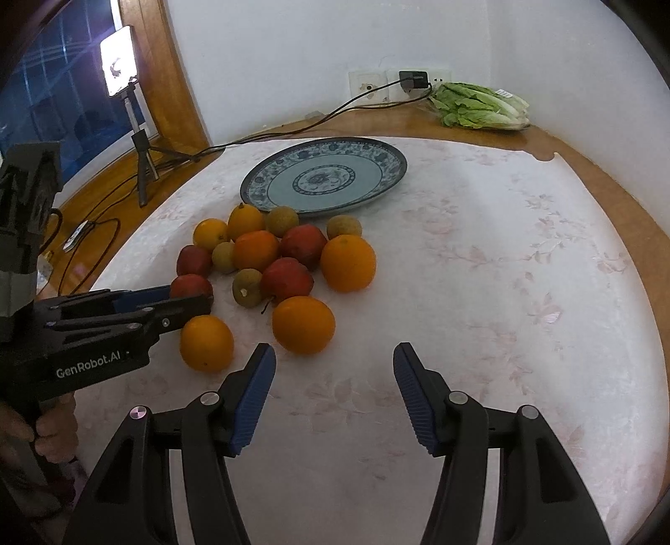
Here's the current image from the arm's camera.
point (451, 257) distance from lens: 172mm.
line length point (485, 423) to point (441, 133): 421mm.
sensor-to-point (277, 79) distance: 402mm.
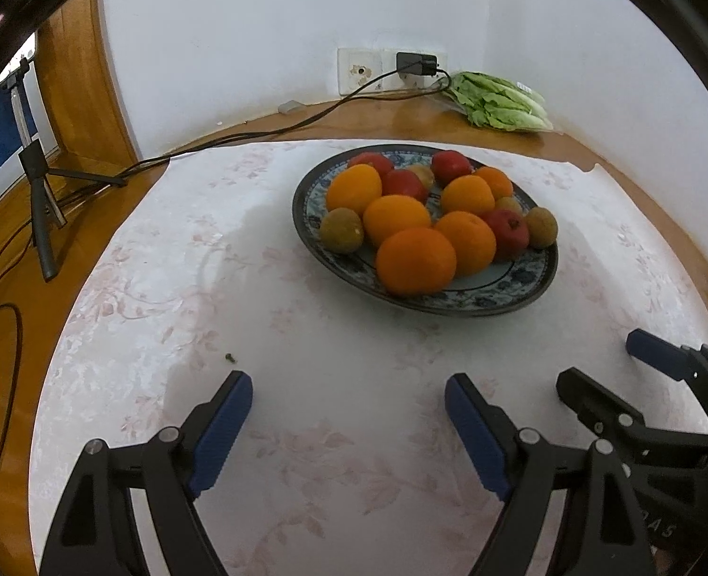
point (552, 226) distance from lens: 145mm.
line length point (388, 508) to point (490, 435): 50mm.
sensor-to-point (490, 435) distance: 70mm.
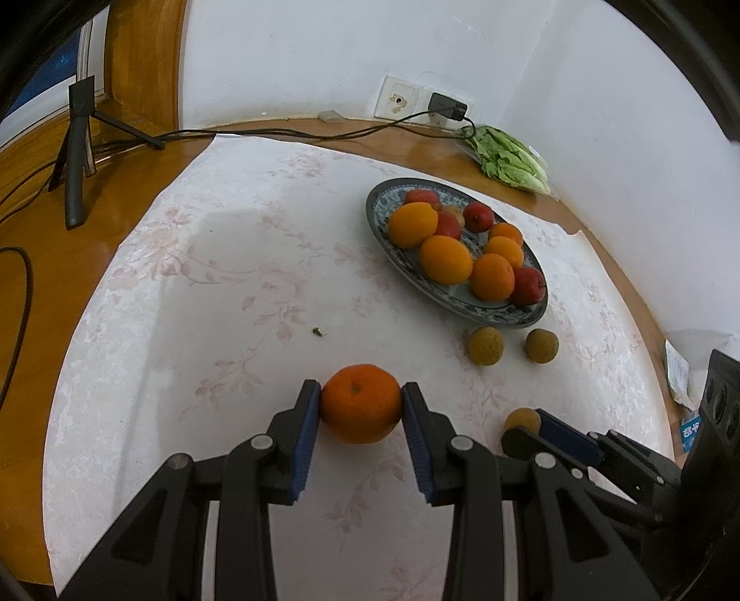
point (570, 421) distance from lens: 162mm.
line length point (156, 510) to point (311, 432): 62mm.
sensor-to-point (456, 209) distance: 225mm.
